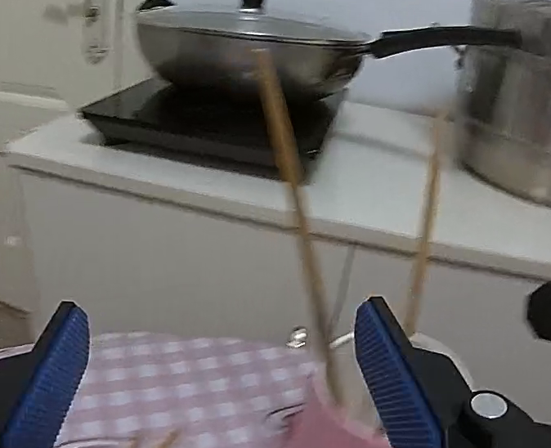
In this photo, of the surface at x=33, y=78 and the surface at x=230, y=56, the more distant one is the surface at x=33, y=78.
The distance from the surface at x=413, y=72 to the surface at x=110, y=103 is 548 mm.
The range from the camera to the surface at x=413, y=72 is 857 mm.
